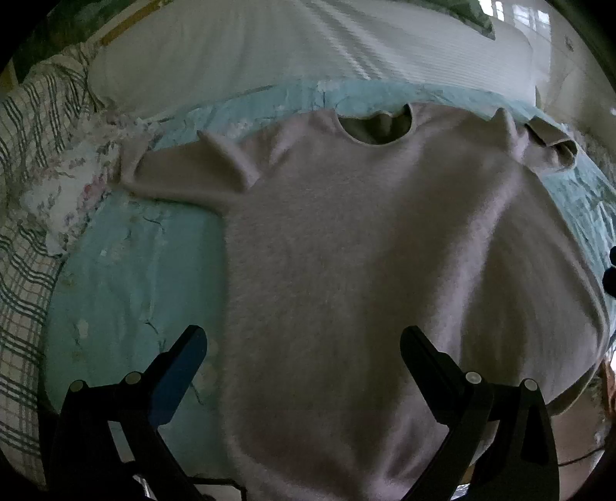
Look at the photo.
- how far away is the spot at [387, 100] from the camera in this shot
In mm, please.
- 425 millimeters.
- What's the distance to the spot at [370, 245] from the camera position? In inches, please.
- 9.1 inches.
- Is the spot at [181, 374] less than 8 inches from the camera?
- Yes.
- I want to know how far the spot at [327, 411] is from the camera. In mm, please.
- 149 millimeters.
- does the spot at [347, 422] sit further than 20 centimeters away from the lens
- No.
